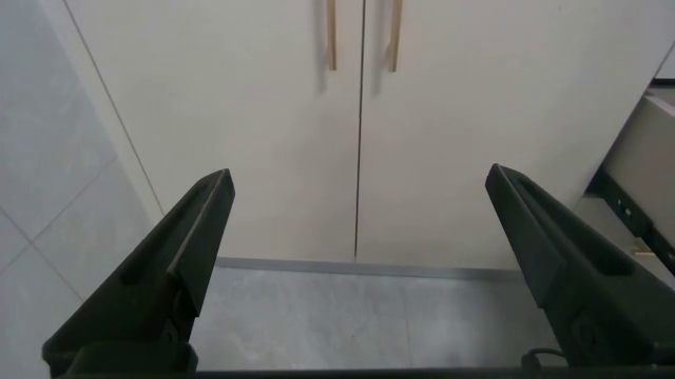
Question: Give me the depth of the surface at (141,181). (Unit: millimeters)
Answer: ~655 mm

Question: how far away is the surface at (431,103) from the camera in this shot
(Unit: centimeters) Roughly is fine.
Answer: ~51 cm

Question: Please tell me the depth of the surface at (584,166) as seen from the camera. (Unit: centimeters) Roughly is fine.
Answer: ~55 cm

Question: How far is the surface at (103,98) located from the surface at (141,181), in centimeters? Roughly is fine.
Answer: ~17 cm

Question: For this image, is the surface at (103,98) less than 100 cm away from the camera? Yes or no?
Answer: Yes

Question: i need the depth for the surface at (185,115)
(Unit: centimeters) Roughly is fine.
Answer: ~55 cm

